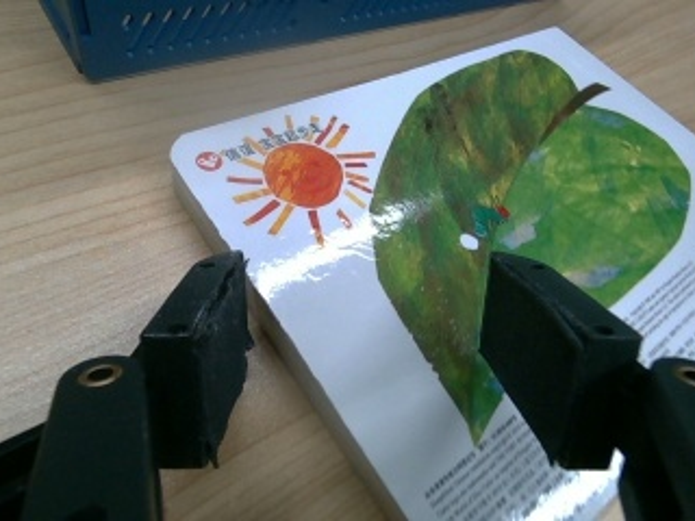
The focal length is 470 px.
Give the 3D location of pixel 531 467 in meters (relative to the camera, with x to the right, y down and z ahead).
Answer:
(0.034, 0.039, 0.090)

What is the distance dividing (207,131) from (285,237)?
41 mm

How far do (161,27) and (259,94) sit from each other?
0.036 metres

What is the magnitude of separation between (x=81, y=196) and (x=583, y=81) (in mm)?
183

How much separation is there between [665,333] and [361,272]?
0.075m

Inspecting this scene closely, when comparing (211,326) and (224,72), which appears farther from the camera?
(224,72)

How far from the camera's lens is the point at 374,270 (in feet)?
0.393

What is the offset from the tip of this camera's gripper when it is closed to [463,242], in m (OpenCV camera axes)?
(0.028, -0.013, 0.016)

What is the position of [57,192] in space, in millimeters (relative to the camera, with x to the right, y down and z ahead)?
(-76, -18, 119)

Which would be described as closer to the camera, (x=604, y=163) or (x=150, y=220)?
(x=150, y=220)

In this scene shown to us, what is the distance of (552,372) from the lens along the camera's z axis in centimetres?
7.4

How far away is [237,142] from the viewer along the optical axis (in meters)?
0.131

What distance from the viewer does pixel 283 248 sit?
0.382ft

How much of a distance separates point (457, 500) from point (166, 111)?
0.132 meters

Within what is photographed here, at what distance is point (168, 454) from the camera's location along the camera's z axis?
0.219 feet

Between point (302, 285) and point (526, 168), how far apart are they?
0.088 metres

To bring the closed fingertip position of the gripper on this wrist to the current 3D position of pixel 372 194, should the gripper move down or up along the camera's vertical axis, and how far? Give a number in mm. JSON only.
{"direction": "up", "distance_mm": 26}

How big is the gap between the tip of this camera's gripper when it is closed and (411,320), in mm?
14

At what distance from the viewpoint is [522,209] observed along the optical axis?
0.474ft

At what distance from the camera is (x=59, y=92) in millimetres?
137

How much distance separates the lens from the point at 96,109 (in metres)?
0.137

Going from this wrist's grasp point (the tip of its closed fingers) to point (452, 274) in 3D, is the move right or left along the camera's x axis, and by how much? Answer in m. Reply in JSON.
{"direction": "right", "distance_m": 0.023}

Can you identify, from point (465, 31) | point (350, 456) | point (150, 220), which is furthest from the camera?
point (465, 31)

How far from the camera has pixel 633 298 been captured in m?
0.135

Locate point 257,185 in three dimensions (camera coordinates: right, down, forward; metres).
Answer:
(-0.024, -0.020, 0.125)

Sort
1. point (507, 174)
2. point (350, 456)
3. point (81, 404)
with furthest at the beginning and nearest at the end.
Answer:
point (507, 174), point (350, 456), point (81, 404)

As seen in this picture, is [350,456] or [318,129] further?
[318,129]
